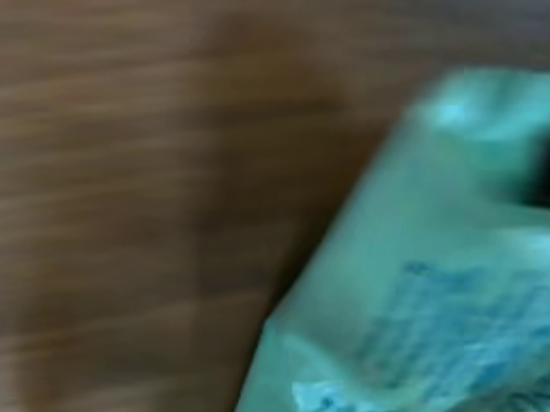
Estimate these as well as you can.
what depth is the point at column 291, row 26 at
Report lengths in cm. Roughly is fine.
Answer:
8
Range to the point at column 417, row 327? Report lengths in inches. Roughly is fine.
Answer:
4
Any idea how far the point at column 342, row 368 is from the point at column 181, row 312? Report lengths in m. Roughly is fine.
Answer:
0.02
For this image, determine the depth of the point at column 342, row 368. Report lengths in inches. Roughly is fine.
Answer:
4
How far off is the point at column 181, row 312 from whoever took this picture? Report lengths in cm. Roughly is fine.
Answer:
9
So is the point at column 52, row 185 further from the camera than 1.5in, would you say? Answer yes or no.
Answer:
yes
